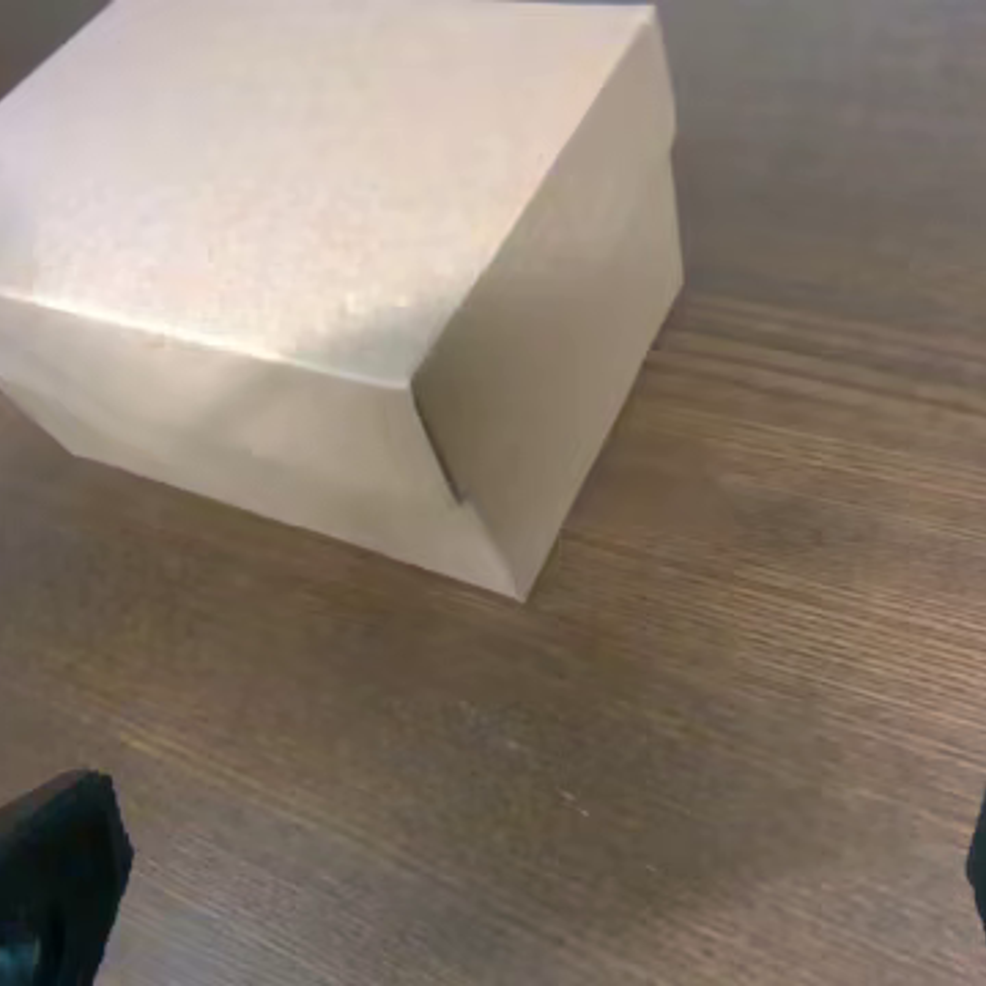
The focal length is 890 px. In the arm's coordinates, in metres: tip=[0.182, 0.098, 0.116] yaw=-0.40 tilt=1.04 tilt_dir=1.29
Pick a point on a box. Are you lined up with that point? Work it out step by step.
Box: at (288, 245)
Where the gripper would land if lowered vertically: (665, 963)
Gap right in the image ≈ -0.069 m
Gap up in the image ≈ 0.138 m
Image right, in the arm's axes = (cos(yaw), sin(yaw)) = (cos(-0.40), sin(-0.40)) = (0.921, -0.389)
Image up, in the arm's axes = (-sin(yaw), cos(yaw)) = (0.389, 0.921)
Move = gap right × image right + gap up × image up = -0.069 × (0.921, -0.389) + 0.138 × (0.389, 0.921) = (-0.010, 0.154) m
Target = tip + move = (0.182, 0.098) + (-0.010, 0.154) = (0.172, 0.252) m
Length of the move = √((-0.010)² + 0.154²) = 0.154 m
Lined up (within 0.02 m)? 0.154 ≥ 0.02, so no
